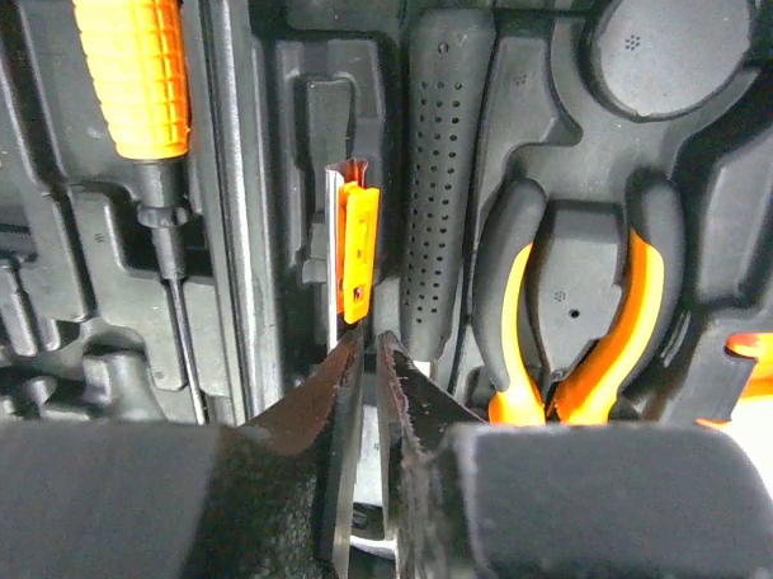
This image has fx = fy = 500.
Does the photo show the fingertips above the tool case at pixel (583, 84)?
No.
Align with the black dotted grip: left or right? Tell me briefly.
Should be right.
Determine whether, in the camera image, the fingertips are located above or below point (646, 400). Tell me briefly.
The fingertips appear above point (646, 400) in the camera image.
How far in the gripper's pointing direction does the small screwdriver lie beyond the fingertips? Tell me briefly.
Something like 51 mm.
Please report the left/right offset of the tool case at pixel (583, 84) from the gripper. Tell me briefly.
Best guess: 58 mm right.
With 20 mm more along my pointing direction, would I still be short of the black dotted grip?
yes
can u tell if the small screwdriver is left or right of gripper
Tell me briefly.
Left, no doubt.
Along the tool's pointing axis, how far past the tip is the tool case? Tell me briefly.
45 mm.
